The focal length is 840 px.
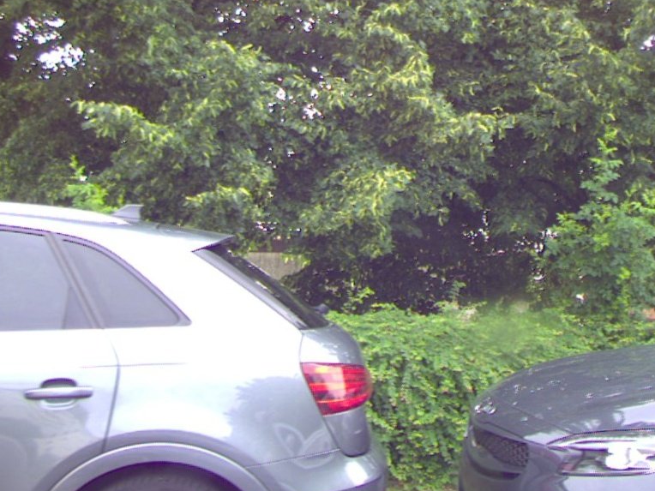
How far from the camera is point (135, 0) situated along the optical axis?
589cm

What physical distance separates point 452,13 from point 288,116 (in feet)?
5.35

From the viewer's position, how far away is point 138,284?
2935 millimetres

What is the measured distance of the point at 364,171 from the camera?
5904 mm

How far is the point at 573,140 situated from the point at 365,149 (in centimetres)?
160

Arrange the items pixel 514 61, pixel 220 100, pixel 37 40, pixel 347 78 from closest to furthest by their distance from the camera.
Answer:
pixel 220 100 → pixel 347 78 → pixel 514 61 → pixel 37 40

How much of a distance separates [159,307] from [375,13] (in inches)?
164

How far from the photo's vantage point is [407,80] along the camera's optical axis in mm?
6195

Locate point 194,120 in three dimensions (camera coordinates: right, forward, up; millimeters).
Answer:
(-886, 5509, 794)

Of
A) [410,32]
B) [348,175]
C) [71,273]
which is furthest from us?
[410,32]

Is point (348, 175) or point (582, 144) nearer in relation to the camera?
point (348, 175)

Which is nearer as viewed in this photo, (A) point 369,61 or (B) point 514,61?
(A) point 369,61

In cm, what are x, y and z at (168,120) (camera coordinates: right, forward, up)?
(-117, 610, 88)

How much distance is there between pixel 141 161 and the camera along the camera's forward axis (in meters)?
5.87

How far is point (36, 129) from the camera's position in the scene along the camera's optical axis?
8248mm

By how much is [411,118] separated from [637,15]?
1.80 meters

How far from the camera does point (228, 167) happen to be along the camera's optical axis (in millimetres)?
5819

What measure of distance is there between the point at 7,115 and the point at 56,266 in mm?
7752

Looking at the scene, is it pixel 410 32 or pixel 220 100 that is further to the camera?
pixel 410 32

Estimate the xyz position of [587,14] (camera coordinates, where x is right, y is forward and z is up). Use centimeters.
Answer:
(230, 757, 198)

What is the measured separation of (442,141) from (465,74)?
153 cm

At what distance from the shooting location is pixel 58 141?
27.0ft

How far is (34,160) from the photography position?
8171mm
